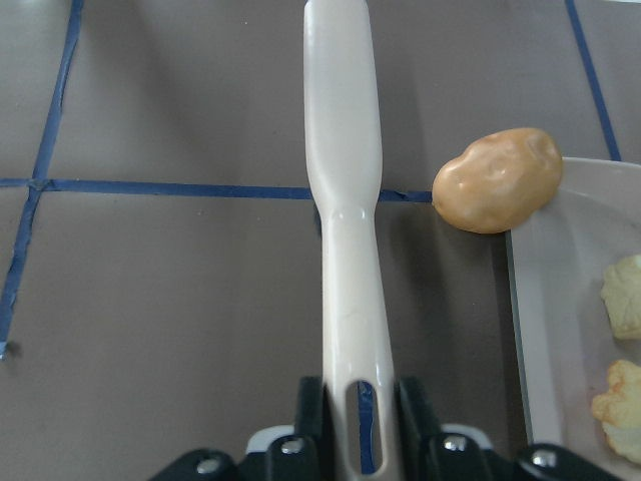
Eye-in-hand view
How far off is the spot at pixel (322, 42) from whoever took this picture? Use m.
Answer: Around 0.224 m.
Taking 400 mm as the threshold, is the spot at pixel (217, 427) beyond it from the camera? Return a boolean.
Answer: False
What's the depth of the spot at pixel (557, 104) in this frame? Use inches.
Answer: 16.9 in or so.
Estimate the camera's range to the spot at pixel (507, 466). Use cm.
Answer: Somewhere near 10.5 cm.
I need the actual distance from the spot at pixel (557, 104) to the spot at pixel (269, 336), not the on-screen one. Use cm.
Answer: Around 33.5 cm.
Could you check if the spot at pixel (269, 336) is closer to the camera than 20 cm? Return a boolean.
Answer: False
